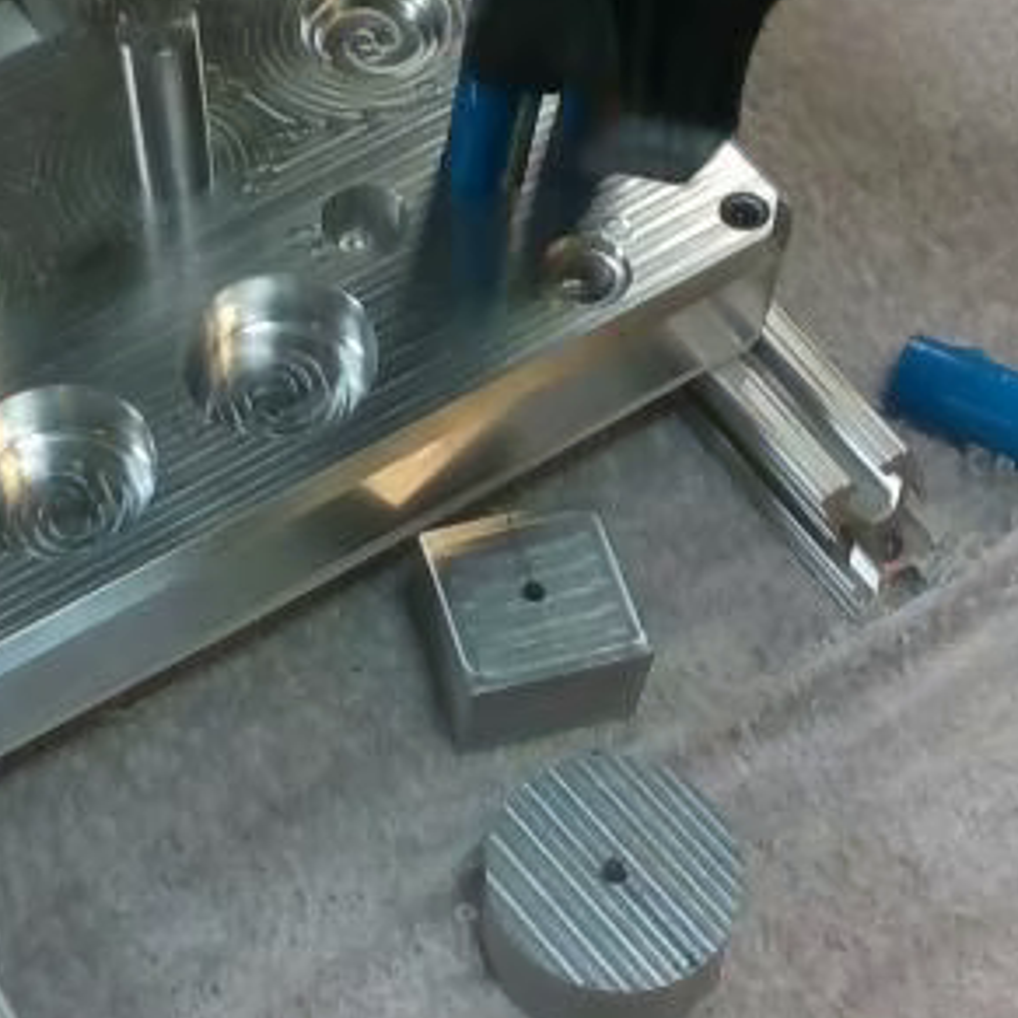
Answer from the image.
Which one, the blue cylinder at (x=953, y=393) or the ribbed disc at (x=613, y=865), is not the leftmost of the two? the blue cylinder
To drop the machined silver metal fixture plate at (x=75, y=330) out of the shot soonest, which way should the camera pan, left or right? right
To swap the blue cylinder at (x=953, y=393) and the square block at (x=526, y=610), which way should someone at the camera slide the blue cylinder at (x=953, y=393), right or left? left
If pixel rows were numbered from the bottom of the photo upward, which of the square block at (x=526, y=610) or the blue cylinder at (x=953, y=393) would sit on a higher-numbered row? the blue cylinder
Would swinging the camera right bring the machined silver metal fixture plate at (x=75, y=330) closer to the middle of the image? no
